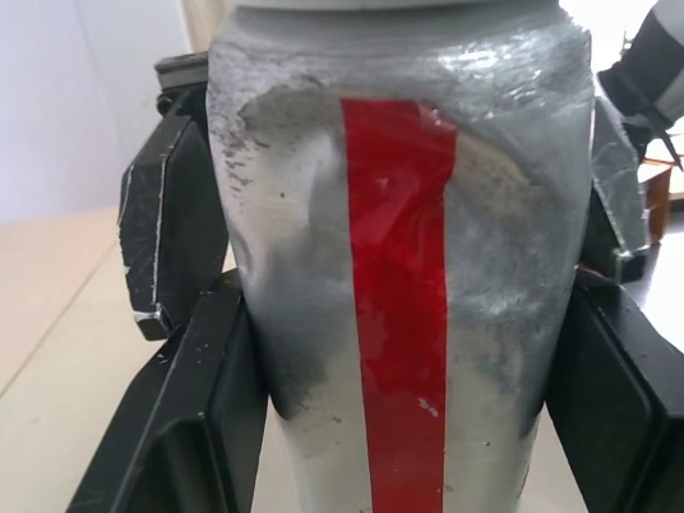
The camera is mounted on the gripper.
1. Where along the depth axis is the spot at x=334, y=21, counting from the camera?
5.4 cm
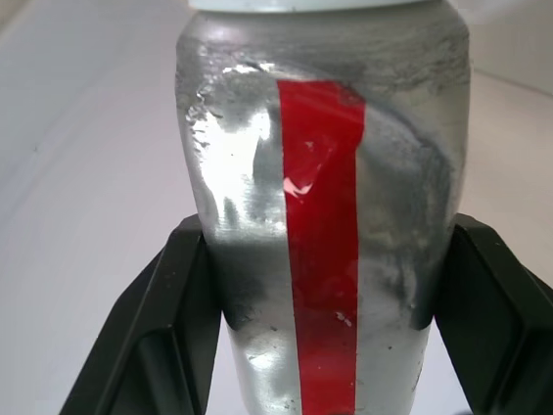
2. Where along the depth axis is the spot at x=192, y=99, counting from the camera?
6.2 cm
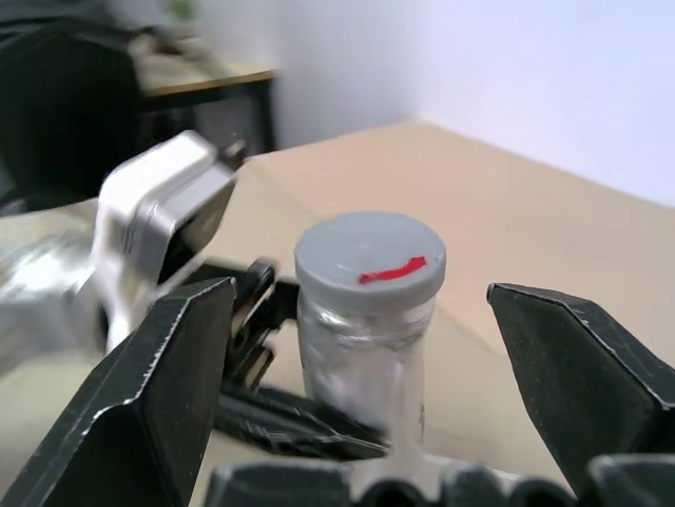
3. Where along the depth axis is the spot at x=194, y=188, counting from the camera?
14.9 cm
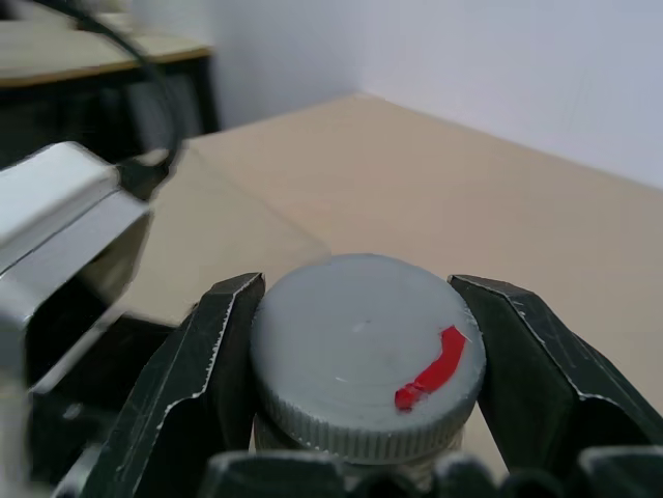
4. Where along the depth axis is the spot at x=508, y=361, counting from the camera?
7.2 cm
